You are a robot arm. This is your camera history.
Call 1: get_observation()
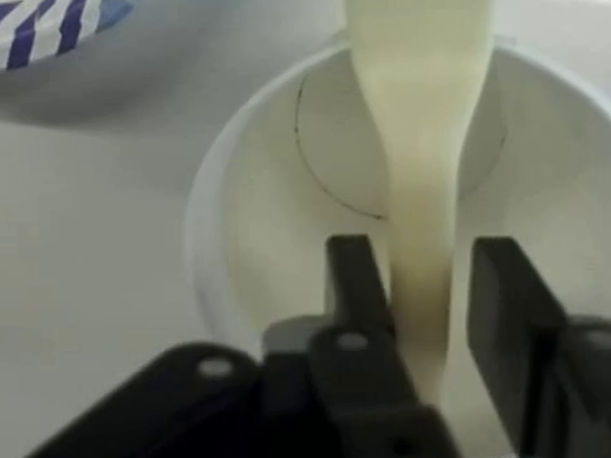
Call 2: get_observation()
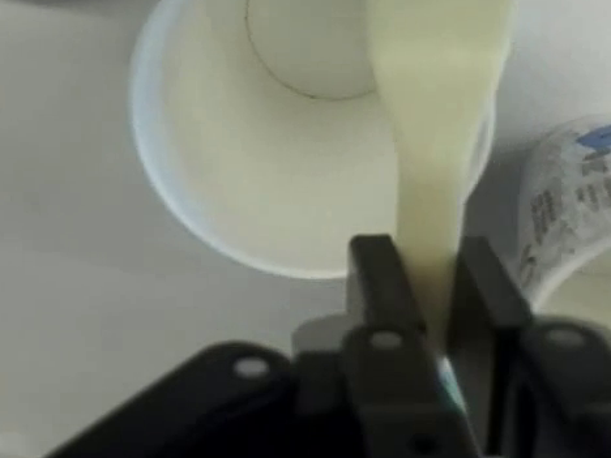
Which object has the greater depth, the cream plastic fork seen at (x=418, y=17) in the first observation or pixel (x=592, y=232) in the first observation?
Pixel (x=592, y=232) in the first observation is the farther one.
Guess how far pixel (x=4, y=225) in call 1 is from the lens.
About 0.301 m from the camera.
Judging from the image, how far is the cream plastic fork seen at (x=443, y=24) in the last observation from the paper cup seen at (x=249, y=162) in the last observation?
Roughly 0.117 m in a straight line.
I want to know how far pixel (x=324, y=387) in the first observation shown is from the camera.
It's about 0.118 m away.
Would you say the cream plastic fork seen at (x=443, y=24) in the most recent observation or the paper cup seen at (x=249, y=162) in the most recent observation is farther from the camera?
Probably the paper cup.
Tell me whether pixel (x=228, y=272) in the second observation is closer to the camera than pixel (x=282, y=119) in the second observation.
no
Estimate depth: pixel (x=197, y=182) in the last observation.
Looks like 0.244 m.
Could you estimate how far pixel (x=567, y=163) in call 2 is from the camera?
Estimated at 0.307 m.
